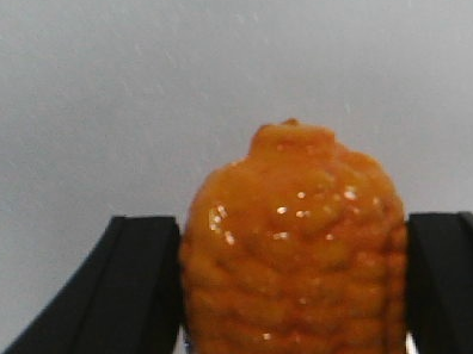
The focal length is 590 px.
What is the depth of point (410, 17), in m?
0.18
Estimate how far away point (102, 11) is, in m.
0.18
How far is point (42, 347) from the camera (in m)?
0.08
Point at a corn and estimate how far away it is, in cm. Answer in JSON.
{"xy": [293, 247], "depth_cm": 9.6}
